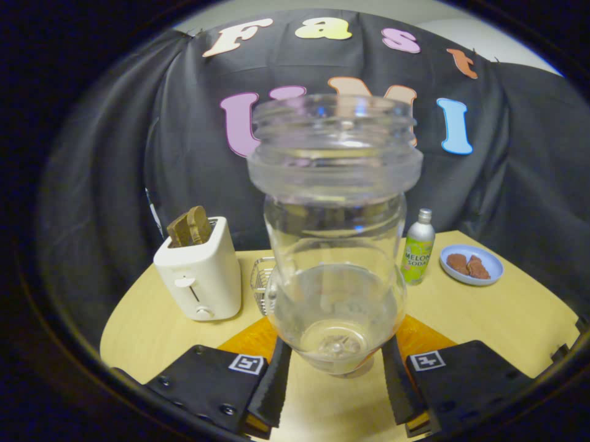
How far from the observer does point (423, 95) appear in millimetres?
522

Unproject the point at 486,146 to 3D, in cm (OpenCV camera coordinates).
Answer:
(82.3, -41.7, 53.1)

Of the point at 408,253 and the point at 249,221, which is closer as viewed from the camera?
the point at 408,253

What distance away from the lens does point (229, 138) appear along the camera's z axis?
0.604 m

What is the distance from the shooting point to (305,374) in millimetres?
201

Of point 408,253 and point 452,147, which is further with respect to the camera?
point 452,147

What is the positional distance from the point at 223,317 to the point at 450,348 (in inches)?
13.63

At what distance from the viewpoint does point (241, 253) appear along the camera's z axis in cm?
57.0

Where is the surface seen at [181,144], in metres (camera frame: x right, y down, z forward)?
(-0.433, -0.315, 0.601)

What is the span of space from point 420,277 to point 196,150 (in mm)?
795

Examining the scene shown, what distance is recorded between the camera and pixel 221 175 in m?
0.648

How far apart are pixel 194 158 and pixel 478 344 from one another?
799 millimetres

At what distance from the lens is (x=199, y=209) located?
38.1 centimetres

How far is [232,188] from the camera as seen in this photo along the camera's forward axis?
2.182 ft

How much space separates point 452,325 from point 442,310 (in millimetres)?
47

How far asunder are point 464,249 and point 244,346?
2.000ft

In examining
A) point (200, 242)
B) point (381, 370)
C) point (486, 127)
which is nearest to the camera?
point (381, 370)

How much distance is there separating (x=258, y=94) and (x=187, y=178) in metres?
0.409

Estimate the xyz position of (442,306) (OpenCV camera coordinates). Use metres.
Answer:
(0.274, 0.192, 0.278)

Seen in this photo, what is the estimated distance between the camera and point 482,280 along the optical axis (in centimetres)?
27.7

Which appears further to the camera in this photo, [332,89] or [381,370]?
[332,89]

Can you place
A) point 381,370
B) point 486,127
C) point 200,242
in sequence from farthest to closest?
1. point 486,127
2. point 200,242
3. point 381,370

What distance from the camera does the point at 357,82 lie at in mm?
525
